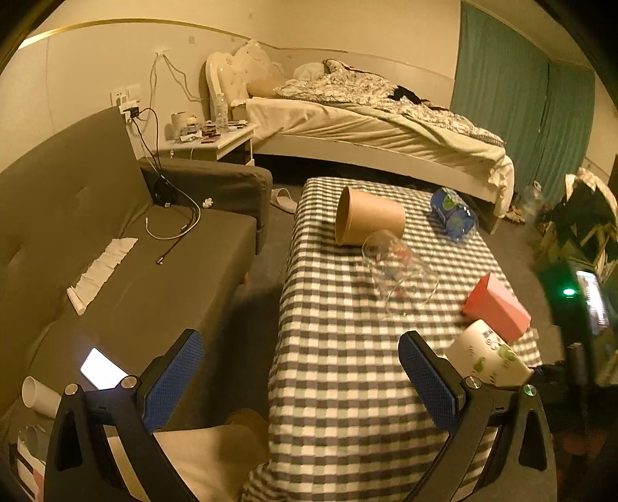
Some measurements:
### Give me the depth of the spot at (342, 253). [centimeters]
about 34.3 centimeters

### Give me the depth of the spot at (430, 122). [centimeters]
about 110.5 centimeters

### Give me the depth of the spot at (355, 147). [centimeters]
about 125.7 centimeters

